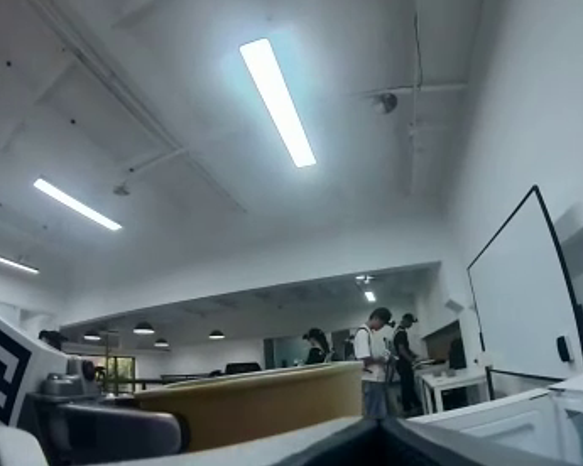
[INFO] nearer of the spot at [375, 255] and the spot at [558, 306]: The spot at [558, 306]
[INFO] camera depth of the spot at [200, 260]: 4.10 meters
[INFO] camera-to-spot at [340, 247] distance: 3.36 meters
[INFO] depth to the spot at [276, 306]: 5.11 meters
